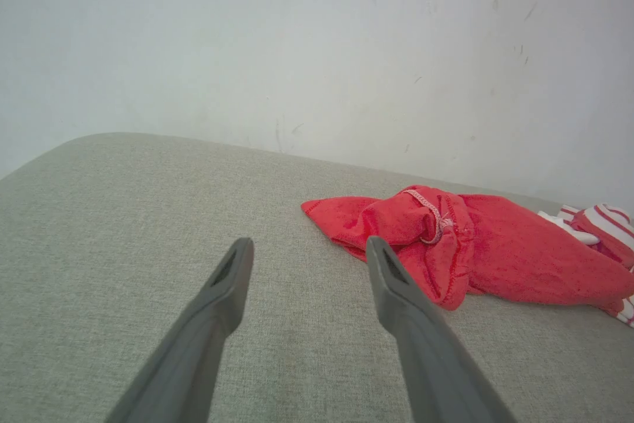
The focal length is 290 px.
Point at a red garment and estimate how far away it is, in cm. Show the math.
Pixel: (547, 266)
Opposite edges: (323, 232), (633, 275)
Apparent span = √((633 − 323)² + (275 − 232)²) = 313 px
Physical span ≈ 25.1 cm
Distance = focal length × physical span / apparent span = 290 × 25.1 / 313 = 23.3 cm
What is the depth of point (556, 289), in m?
0.22
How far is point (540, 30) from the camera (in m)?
0.47
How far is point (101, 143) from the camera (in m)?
0.38
